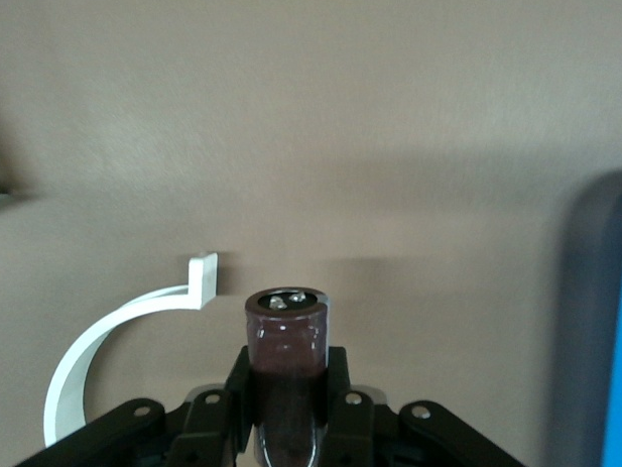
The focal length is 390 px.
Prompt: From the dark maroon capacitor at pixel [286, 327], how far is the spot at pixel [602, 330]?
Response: approximately 20.2 cm

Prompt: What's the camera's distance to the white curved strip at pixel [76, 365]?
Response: approximately 20.7 cm

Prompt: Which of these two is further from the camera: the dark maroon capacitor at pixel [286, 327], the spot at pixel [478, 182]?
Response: the spot at pixel [478, 182]

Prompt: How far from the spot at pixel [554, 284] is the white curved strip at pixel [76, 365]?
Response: approximately 26.6 cm

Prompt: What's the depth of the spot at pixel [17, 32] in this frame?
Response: approximately 20.1 cm

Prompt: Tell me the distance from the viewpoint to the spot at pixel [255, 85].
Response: approximately 20.2 cm

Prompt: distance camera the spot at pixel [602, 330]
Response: approximately 22.0 cm

